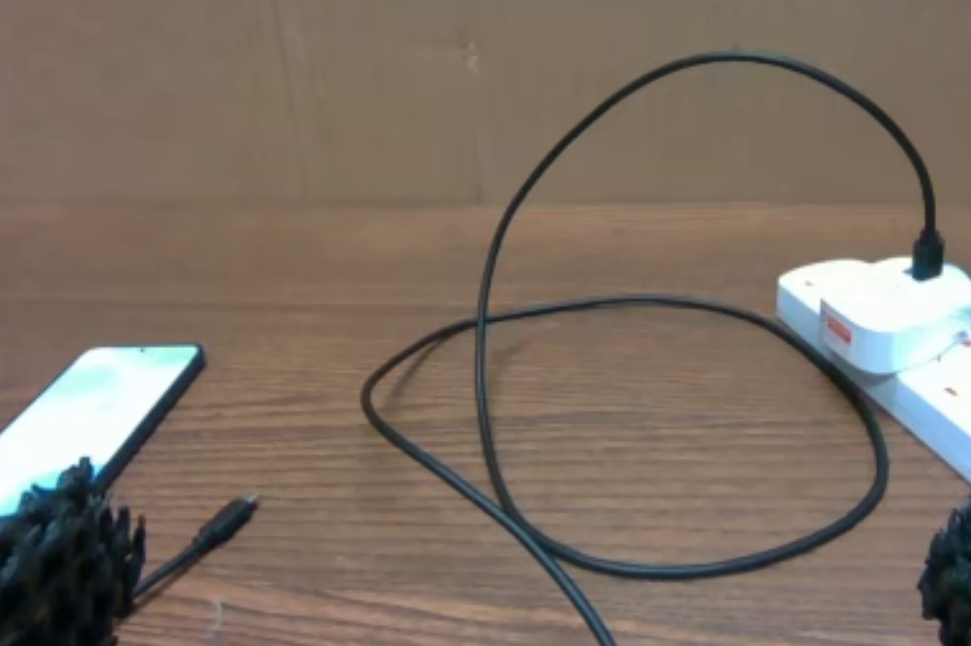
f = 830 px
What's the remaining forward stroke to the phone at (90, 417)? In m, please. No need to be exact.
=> 0.27 meters
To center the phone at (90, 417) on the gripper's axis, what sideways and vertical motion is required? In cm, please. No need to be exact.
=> 24 centimeters to the left, 19 centimeters down
